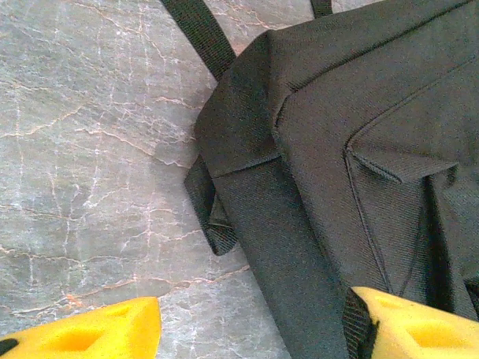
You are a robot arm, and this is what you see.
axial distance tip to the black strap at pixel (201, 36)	0.180 metres.
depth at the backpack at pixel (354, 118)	0.150 metres.
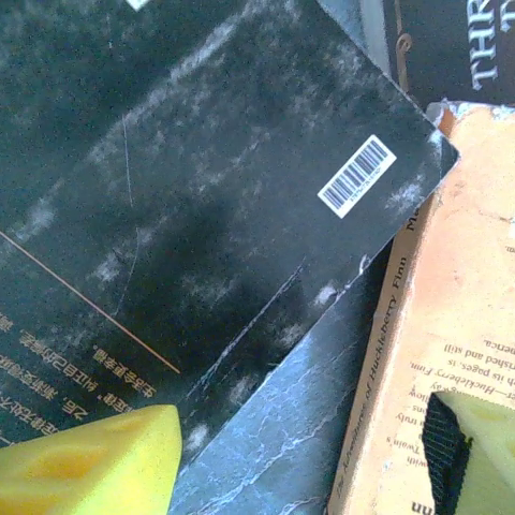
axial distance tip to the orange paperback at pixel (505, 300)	0.047 metres.
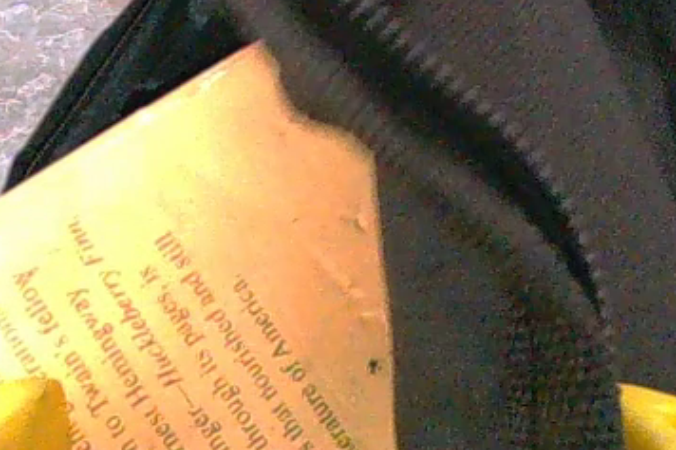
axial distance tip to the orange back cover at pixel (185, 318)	0.014 metres.
